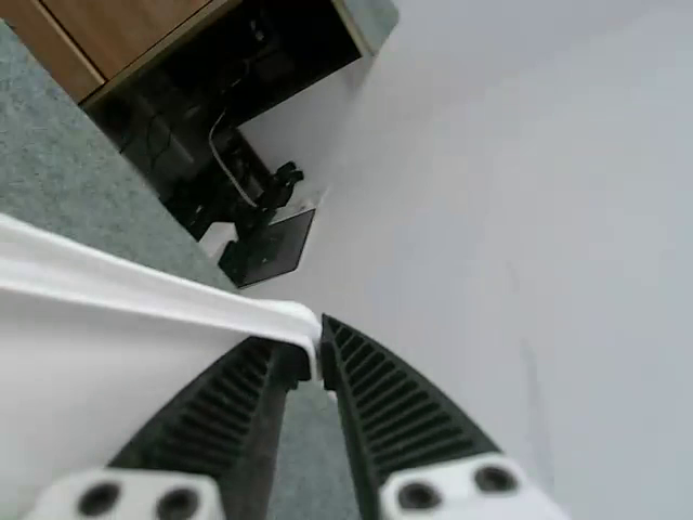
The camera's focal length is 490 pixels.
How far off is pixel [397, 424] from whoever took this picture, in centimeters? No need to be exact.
9

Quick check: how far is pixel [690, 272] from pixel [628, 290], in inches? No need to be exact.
3

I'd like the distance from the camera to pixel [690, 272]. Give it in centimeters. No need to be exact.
57

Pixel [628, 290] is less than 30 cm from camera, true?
No

